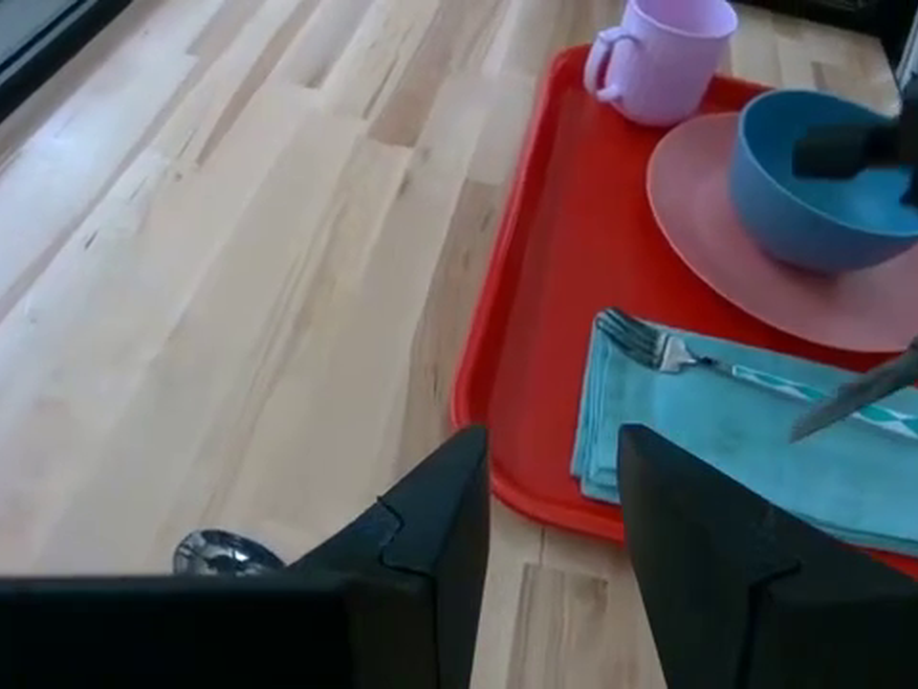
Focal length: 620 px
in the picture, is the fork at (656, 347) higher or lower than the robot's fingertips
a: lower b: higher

b: higher

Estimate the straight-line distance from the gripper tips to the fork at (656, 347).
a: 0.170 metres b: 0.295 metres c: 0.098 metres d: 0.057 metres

b: 0.295 metres

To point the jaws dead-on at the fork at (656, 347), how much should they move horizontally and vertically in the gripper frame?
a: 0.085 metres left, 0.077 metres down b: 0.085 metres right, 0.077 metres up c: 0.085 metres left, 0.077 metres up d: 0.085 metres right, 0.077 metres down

d: 0.085 metres right, 0.077 metres down

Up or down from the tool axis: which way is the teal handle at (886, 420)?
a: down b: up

a: down

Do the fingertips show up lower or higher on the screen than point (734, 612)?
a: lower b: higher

b: higher

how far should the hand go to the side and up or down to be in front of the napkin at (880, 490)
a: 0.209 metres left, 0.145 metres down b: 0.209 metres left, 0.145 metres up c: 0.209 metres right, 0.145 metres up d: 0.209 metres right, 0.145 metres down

d: 0.209 metres right, 0.145 metres down

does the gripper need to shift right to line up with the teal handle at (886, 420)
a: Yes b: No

a: Yes

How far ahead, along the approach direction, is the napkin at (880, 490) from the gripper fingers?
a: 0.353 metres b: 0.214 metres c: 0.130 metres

b: 0.214 metres

